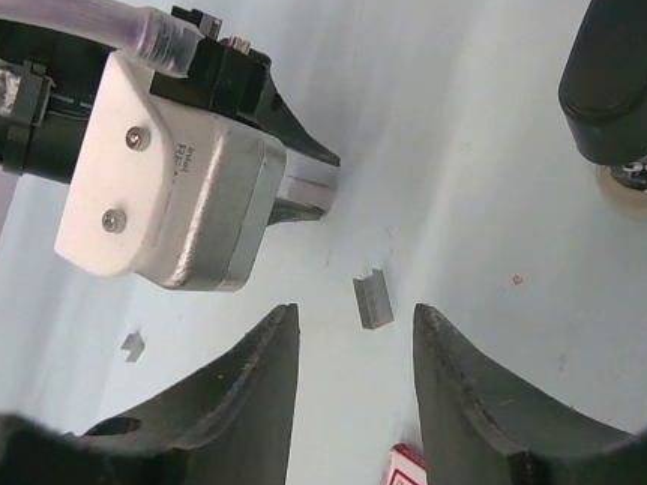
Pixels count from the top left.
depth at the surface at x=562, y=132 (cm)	23.3
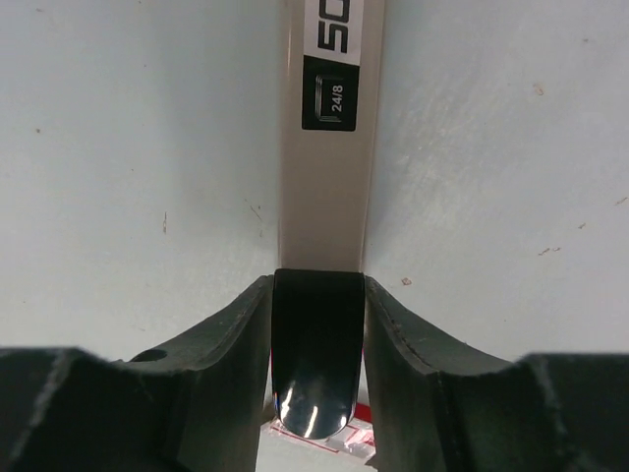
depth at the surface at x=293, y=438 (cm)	22.2
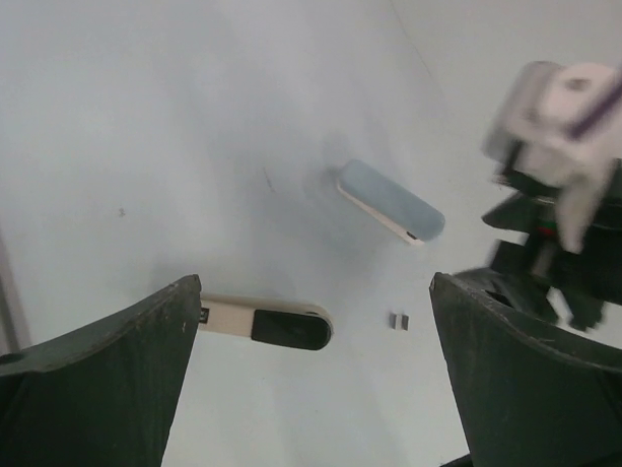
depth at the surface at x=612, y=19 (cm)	44.2
